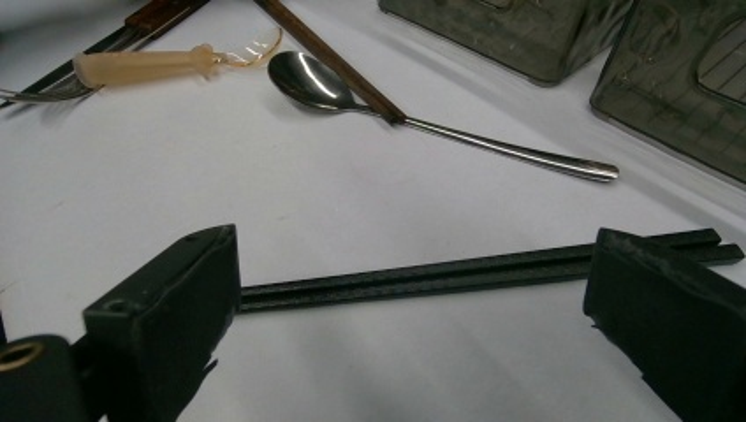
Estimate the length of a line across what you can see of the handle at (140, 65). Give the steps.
Physical size ≈ 8.0 cm
Edges: (75, 72), (214, 59)
Size in pixels = √((214 − 75)² + (72 − 59)²) = 140 px
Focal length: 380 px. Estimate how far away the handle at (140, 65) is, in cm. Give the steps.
Depth = focal length × physical size / size in pixels = 380 × 8.0 / 140 = 21.7 cm
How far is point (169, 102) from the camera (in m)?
0.228
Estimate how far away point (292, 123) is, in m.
0.206
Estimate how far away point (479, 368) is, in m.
0.124
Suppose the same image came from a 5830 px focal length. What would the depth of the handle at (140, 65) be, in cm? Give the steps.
Depth = focal length × physical size / size in pixels = 5830 × 8.0 / 140 = 333.1 cm
